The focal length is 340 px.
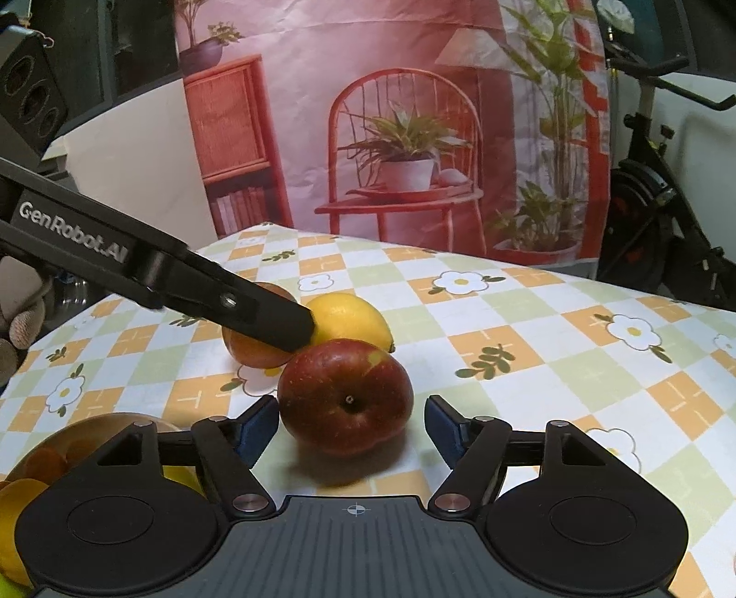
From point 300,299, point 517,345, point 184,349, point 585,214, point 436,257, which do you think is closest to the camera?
point 517,345

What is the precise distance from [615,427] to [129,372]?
1.256ft

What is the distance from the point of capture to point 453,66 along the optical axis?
67.2 centimetres

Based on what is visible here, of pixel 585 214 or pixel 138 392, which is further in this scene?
pixel 585 214

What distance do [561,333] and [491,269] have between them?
0.137 metres

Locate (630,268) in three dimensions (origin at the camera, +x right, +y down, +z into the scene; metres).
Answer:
(0.980, -0.185, 0.905)

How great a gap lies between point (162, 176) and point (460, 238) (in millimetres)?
1029

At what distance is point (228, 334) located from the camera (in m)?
0.235

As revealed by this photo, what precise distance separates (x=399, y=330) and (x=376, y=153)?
67.0 cm

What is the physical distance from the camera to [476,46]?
25.13 inches

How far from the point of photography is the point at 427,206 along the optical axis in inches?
34.21

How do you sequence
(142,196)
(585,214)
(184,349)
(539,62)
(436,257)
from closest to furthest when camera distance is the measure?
(184,349)
(436,257)
(539,62)
(585,214)
(142,196)

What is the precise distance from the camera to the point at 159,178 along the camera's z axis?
1.017 meters

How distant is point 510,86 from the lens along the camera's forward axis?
700 millimetres

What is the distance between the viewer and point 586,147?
2.564ft

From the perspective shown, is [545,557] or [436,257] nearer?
[545,557]

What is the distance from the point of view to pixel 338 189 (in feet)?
2.732

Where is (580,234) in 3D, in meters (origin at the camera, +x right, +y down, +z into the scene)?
(0.758, -0.288, 0.933)

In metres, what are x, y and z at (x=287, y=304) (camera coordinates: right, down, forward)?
(-0.025, -0.006, 0.128)

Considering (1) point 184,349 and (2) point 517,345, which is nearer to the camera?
(2) point 517,345

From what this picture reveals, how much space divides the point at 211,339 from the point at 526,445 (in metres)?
0.285

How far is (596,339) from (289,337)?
0.780 ft

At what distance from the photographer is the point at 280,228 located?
2.021 ft
